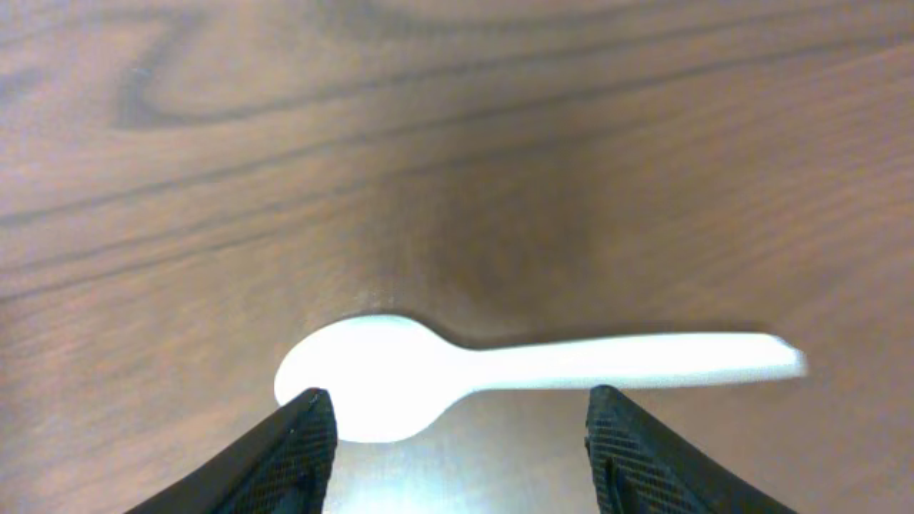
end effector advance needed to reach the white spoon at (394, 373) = 5.8 centimetres
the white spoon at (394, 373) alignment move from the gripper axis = 2.0 centimetres left and 3.3 centimetres down
